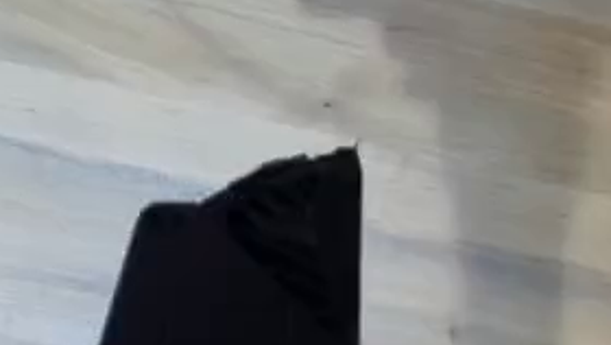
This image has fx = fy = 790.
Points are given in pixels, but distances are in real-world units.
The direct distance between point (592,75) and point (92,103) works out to 27.1 centimeters.
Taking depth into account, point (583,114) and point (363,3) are 13.1 centimeters apart.
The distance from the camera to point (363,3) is 40.2 centimeters.
